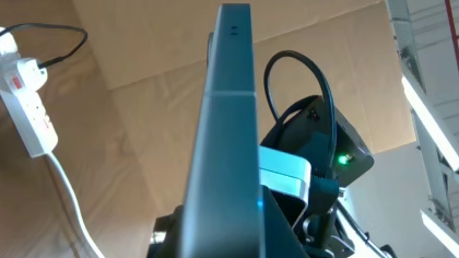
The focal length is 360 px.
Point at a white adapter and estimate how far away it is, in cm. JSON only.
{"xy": [19, 75], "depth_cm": 50.3}
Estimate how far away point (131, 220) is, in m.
0.857
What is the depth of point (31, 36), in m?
0.664
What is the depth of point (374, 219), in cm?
384.6
